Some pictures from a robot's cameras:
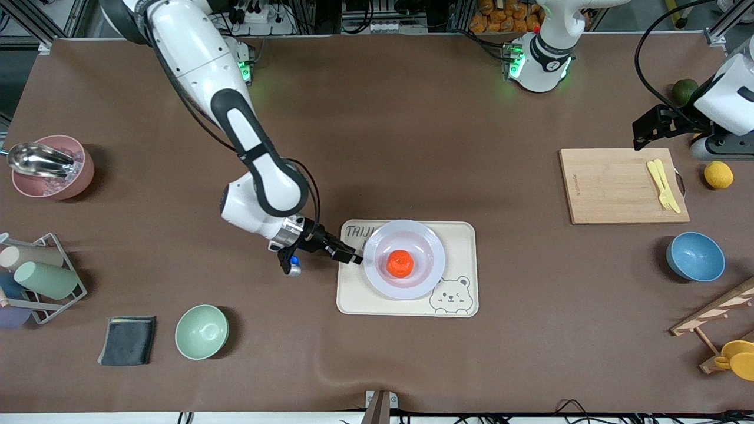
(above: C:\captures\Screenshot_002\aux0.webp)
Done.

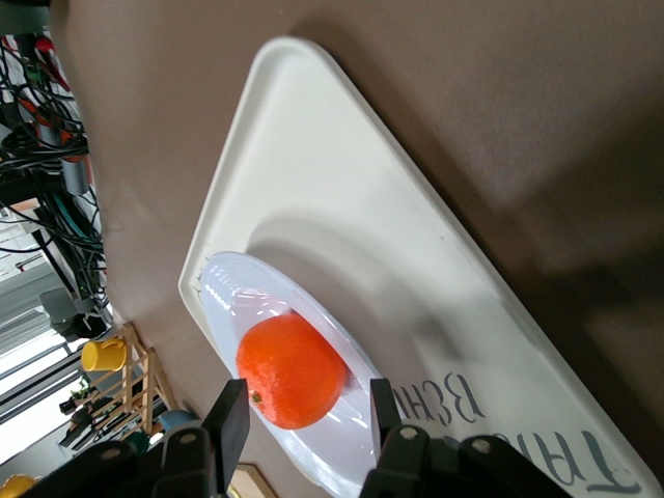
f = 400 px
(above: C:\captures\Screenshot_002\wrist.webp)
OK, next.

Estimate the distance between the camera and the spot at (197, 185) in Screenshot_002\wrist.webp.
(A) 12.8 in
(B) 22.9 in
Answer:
A
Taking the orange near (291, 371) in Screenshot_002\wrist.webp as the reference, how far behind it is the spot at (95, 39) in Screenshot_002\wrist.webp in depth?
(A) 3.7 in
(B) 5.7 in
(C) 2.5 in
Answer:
A
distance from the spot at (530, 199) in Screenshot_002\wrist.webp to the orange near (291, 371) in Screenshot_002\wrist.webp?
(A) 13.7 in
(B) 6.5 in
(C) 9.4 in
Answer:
B
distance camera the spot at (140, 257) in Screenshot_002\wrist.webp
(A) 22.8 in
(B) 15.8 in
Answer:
A
